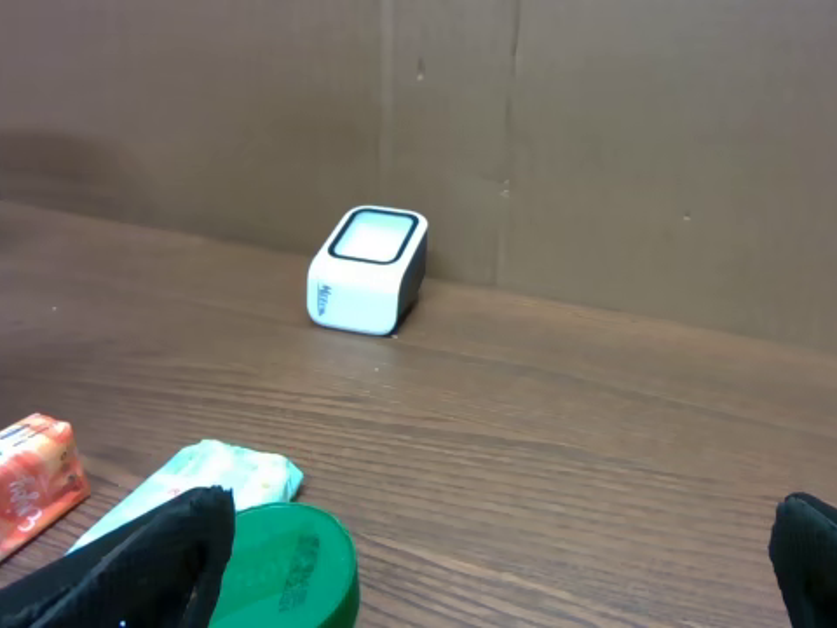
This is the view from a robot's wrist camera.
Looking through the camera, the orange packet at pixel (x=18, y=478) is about 0.284 m away.
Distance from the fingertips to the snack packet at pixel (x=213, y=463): 0.289 m.
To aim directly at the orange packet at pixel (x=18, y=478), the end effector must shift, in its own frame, down.
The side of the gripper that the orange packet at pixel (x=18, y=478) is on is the left.
